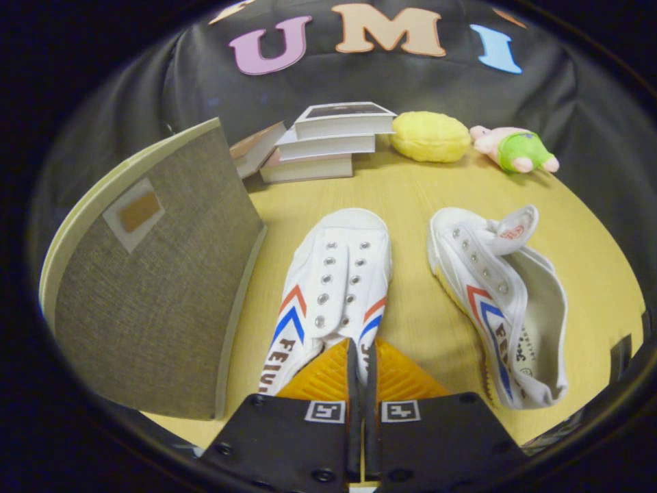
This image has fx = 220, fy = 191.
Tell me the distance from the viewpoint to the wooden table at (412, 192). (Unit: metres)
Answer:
About 0.317m
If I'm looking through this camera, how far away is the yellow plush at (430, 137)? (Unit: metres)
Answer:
About 0.337m
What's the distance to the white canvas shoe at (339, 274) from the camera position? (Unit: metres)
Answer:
About 0.157m
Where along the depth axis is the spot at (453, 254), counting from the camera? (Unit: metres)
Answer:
About 0.160m
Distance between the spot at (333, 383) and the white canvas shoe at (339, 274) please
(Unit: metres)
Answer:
About 0.086m
